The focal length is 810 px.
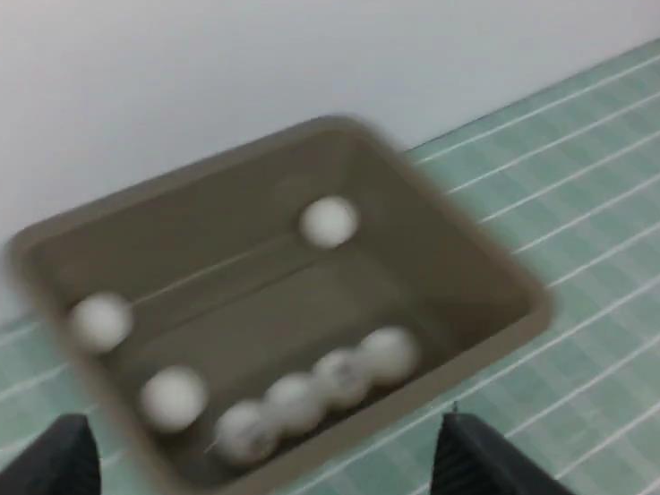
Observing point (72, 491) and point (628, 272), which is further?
point (628, 272)

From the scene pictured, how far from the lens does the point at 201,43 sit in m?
0.48

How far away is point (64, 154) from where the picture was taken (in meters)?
0.47

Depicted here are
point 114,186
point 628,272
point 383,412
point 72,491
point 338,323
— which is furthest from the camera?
point 628,272

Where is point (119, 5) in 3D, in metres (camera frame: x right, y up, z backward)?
(-0.110, 0.126, -0.418)

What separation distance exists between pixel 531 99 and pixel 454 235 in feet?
1.14

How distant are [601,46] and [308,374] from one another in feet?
1.76

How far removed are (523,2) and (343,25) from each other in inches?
8.55

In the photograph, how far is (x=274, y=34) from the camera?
20.70 inches

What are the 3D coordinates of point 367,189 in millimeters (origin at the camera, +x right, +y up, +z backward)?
(27, 43, -603)

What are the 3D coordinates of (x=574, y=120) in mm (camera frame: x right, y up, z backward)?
(241, 126, -838)

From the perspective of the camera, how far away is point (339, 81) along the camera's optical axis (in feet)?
2.02

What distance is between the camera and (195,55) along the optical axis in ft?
1.60

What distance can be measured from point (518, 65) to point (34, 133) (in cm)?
50.3

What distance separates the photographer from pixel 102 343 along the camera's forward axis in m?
0.53

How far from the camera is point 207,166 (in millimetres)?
556

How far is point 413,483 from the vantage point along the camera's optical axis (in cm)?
53.6

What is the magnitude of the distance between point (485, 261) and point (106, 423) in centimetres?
26.9

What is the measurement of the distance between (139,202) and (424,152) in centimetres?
32.1

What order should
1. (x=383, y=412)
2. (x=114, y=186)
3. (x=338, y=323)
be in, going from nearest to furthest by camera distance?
(x=383, y=412)
(x=114, y=186)
(x=338, y=323)

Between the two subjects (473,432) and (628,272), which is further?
(628,272)

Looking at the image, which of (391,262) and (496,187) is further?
(496,187)

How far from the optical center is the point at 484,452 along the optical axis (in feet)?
0.33
